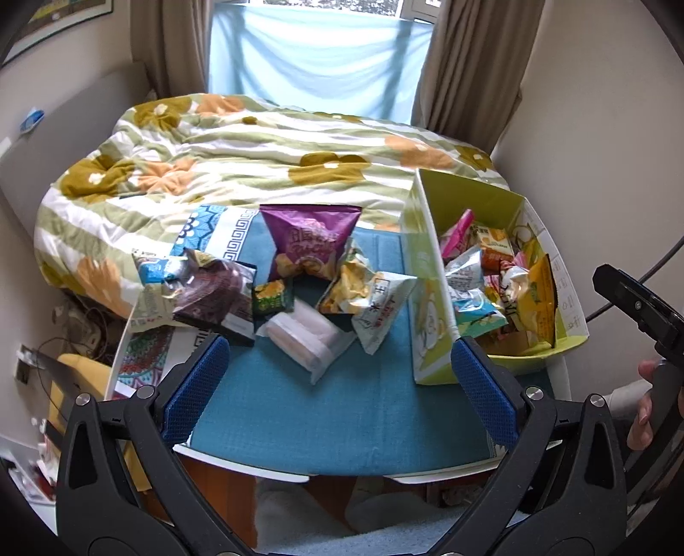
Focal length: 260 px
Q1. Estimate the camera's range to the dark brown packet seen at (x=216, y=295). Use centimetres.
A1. 28.8 centimeters.

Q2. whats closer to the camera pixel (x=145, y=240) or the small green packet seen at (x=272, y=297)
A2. The small green packet seen at (x=272, y=297).

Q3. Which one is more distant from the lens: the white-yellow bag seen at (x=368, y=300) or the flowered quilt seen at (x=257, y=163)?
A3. The flowered quilt.

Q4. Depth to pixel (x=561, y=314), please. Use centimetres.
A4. 30.3 centimeters.

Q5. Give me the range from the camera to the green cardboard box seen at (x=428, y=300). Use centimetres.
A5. 31.0 centimeters.

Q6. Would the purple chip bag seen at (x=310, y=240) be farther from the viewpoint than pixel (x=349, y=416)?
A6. Yes.

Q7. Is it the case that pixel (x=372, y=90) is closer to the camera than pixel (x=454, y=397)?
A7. No.

